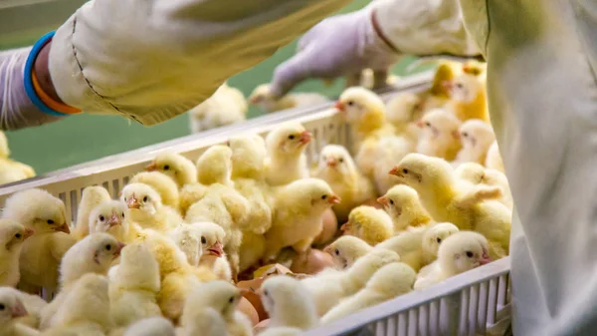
Hey, which is nearer the camera, the blue wristband at (30,81) or point (266,192)?
=> blue wristband at (30,81)
Tell me how far into the scene point (166,208) sits, measured from the camera. [centimeters]
=> 115.8
Compute the norm of the vector from the orange wristband at (52,101) to the blue wristband at (30,81). [centimeters]
=> 2.4
Please verify whether the lens is less than 80 cm from the orange wristband at (52,101). True or false?
=> false
